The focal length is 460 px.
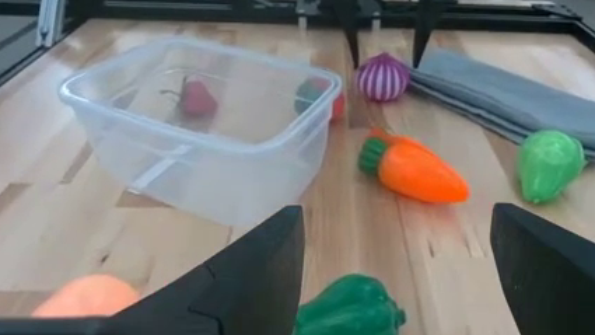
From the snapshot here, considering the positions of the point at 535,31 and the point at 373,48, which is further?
the point at 535,31

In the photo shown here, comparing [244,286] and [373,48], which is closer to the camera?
[244,286]

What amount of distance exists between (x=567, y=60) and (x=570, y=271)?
2.014ft

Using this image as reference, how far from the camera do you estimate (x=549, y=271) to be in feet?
0.248

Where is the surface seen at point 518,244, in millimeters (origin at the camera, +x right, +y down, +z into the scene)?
(44, 15, 87)

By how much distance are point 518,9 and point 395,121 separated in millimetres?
411

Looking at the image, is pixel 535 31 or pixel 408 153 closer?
pixel 408 153

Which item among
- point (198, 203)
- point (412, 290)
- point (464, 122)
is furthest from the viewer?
point (464, 122)

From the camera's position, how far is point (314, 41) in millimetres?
618

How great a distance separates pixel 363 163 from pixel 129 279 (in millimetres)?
184

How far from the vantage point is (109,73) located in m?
0.353

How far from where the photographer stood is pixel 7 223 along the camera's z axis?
34.2 centimetres

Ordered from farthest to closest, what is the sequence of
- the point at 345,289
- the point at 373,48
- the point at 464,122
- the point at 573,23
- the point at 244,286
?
the point at 573,23 > the point at 373,48 > the point at 464,122 > the point at 345,289 > the point at 244,286

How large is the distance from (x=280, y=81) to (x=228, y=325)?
0.311 m

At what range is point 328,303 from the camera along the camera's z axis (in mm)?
231

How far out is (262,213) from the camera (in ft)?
1.022

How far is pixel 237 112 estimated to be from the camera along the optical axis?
0.399 m

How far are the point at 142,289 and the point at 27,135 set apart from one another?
0.227m

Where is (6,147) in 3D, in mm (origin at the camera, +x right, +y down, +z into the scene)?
(-245, -18, 417)

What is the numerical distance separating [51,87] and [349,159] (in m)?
0.333

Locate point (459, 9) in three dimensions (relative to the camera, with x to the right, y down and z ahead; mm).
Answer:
(257, -251, 681)

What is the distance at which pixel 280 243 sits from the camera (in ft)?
0.278

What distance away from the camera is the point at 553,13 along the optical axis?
67.8 cm
